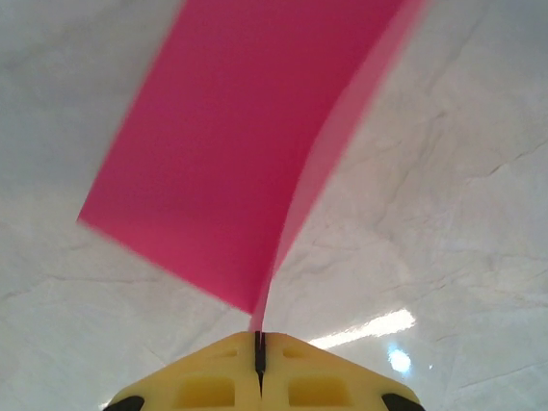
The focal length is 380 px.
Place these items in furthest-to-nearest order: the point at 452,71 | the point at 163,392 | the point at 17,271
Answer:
1. the point at 452,71
2. the point at 17,271
3. the point at 163,392

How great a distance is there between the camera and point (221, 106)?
8.83 inches

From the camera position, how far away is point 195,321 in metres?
0.223

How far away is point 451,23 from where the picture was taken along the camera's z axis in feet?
0.832

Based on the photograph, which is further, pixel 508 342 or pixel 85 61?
pixel 508 342

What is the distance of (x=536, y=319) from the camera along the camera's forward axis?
274mm

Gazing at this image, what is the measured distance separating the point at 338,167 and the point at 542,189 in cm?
15.3

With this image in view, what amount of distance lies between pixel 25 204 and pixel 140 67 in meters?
0.100

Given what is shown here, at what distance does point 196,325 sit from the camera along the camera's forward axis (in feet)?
0.732

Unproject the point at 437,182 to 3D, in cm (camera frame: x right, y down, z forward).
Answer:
(10.8, -1.5, 25.5)

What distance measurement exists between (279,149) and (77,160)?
0.117m

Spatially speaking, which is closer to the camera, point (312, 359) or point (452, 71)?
point (312, 359)

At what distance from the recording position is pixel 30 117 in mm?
202

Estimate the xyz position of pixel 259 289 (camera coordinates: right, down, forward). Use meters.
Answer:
(-0.009, 0.051, 0.231)

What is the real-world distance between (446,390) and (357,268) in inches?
4.29

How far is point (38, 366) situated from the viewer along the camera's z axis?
20.5 centimetres

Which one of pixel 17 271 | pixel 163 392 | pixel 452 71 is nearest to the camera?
pixel 163 392

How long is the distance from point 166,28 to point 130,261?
0.446 ft

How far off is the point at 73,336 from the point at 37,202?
0.079 metres

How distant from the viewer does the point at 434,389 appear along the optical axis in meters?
0.258

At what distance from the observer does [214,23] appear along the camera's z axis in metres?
0.222

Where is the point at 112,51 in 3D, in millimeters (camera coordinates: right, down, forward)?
(-91, -87, 210)
